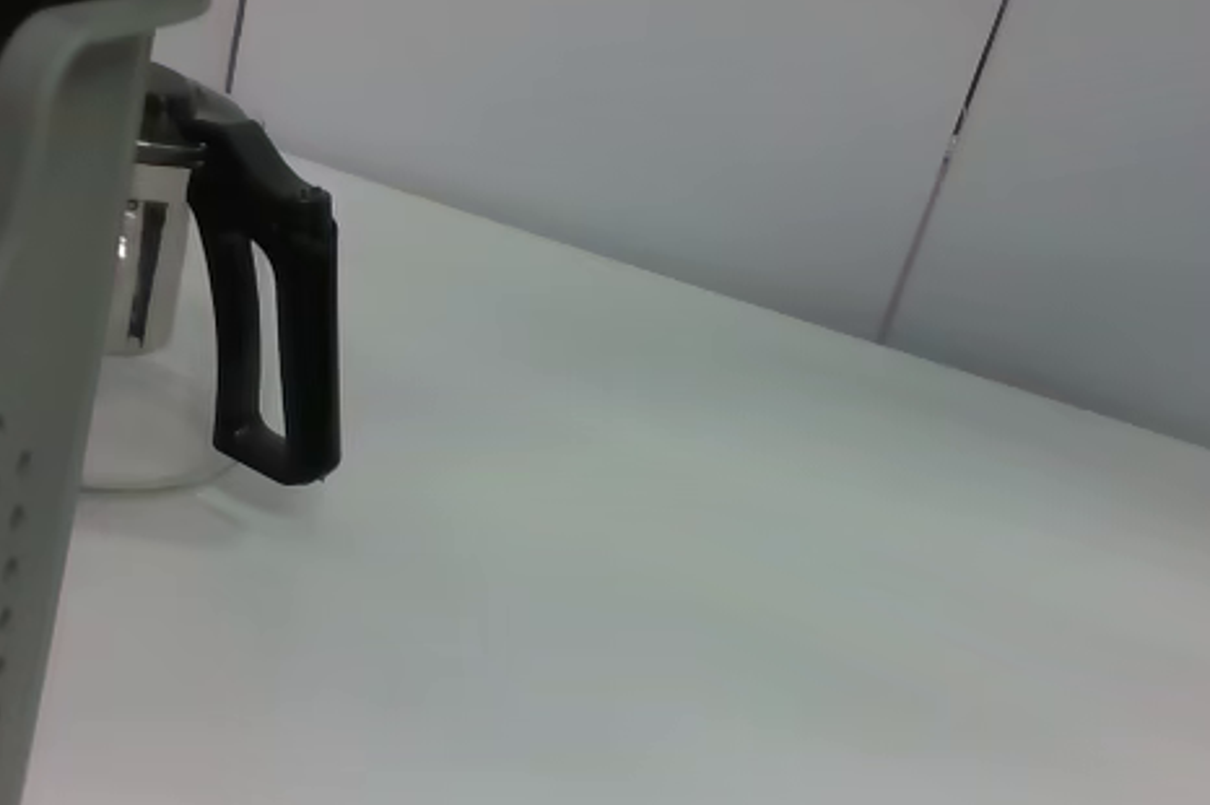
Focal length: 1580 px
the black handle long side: 10.9 cm.
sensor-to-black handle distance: 45.8 cm.
